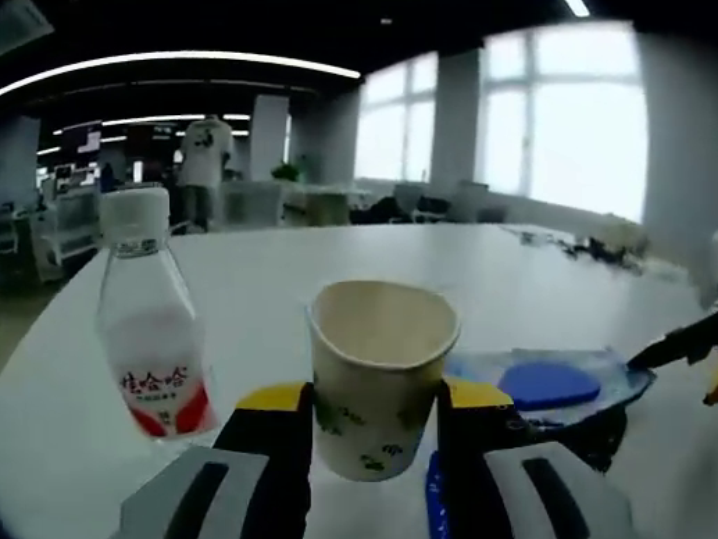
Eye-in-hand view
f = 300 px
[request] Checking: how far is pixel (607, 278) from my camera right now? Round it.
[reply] ~63 centimetres
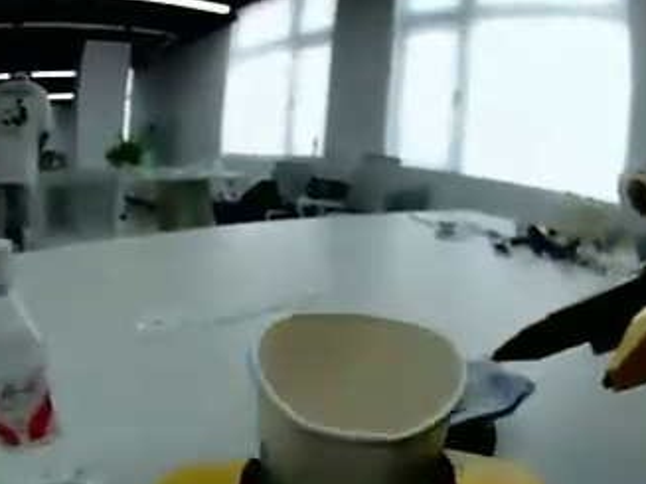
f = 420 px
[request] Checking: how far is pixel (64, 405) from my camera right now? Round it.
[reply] ~31 centimetres
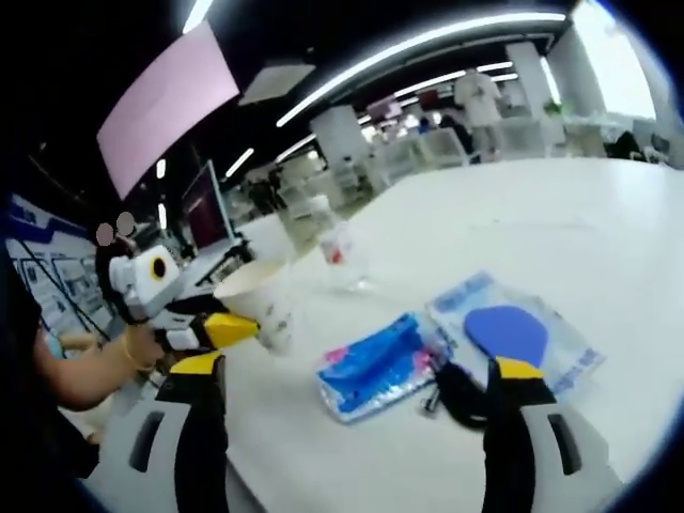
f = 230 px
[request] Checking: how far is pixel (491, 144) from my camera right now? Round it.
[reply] ~182 centimetres
